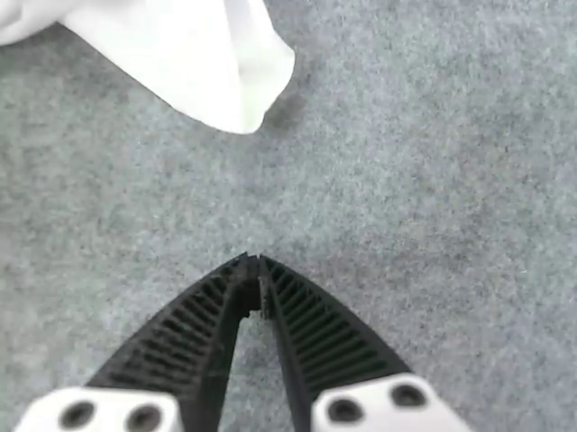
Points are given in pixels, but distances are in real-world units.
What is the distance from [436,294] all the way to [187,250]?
0.087m

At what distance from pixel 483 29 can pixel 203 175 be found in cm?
11.4

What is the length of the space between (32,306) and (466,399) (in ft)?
0.481

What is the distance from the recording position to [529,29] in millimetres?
151

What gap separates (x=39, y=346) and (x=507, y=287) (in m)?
0.157

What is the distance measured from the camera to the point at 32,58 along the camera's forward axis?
0.130 metres

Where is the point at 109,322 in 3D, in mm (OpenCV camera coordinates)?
(-55, 35, 130)

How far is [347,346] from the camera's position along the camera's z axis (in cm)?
9.0

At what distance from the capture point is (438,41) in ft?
0.481

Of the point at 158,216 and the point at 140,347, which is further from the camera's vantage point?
the point at 158,216

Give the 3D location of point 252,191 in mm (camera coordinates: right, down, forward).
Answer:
(-10, -6, 137)

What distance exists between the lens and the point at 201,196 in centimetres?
13.5

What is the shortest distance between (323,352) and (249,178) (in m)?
0.066

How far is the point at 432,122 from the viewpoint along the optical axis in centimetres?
14.5

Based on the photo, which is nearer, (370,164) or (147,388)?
(147,388)

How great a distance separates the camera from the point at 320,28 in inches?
5.58

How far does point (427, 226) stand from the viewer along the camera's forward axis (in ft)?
0.472

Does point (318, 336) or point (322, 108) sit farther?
point (322, 108)

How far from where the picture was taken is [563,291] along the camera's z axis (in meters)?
0.149

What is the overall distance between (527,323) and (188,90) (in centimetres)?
14.3

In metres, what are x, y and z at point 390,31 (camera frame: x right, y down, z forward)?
(0.038, -0.063, 0.145)
